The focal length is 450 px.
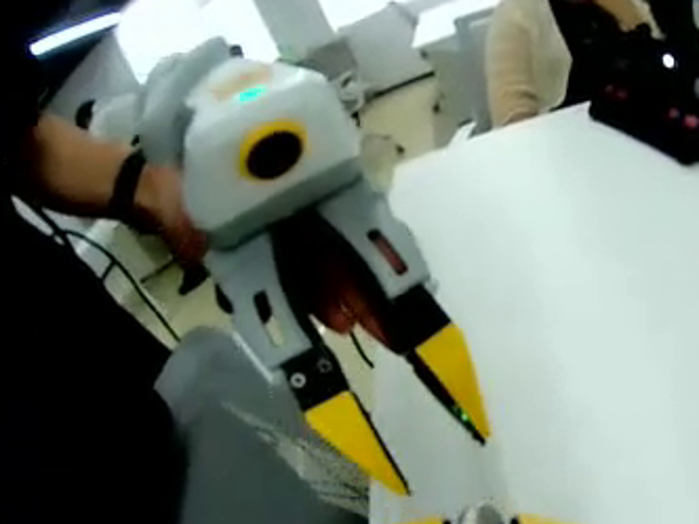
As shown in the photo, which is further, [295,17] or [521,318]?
[295,17]

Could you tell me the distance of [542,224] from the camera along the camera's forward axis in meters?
0.43

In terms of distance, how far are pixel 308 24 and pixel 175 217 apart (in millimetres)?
4451

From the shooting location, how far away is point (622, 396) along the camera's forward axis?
244 mm

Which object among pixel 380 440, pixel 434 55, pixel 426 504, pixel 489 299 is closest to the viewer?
pixel 380 440

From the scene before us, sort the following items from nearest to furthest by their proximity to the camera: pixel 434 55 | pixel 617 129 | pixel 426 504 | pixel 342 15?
pixel 426 504 < pixel 617 129 < pixel 434 55 < pixel 342 15

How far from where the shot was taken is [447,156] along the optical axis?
2.187 ft

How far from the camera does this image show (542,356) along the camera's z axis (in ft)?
1.00

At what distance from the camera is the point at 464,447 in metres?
0.28

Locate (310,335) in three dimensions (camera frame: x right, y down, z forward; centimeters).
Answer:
(-1.7, 2.9, 18.0)

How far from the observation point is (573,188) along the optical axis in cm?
44.9

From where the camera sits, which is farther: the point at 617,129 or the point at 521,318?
the point at 617,129

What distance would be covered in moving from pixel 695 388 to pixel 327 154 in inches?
10.47

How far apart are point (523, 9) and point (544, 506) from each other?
0.95m

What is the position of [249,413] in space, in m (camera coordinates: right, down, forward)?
(-0.081, 0.110, 0.317)

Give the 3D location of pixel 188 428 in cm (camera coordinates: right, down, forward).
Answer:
(-11.7, 10.7, 27.7)

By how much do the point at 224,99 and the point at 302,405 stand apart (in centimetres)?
11.5

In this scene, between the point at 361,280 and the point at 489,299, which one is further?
the point at 489,299

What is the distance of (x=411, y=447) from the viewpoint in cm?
30.7

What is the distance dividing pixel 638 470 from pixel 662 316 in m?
0.13

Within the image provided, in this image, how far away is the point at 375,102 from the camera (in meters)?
4.35

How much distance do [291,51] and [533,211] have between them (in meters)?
4.35

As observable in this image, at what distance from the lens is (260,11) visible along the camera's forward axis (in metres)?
3.94
